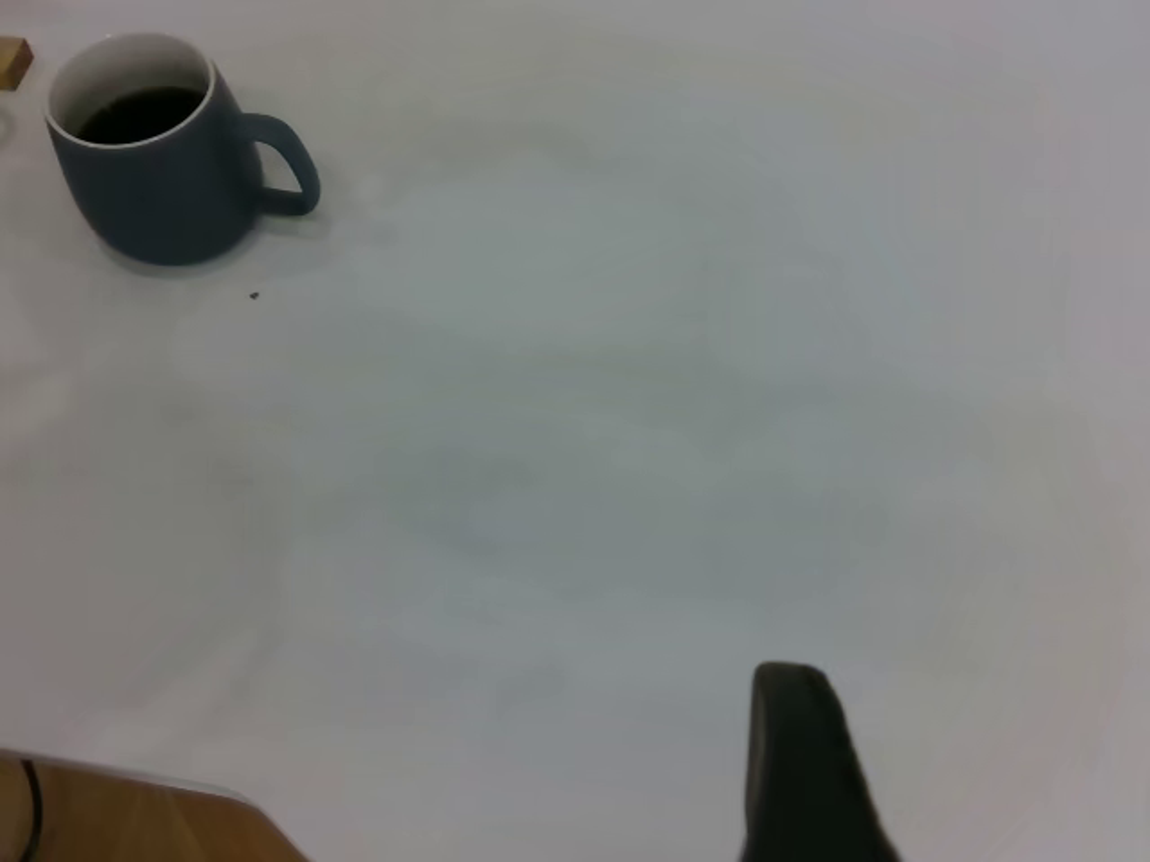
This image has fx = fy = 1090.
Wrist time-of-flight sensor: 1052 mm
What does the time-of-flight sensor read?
The time-of-flight sensor reads 1052 mm.

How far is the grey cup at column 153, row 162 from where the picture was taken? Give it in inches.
Approximately 20.8in

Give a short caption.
Overhead view of a mostly bare tabletop

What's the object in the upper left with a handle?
It's a dark blue-grey mug with a pale inside and dark liquid in it.

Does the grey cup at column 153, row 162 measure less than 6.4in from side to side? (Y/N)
Y

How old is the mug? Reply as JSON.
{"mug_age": null, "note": "can't tell from the photo"}

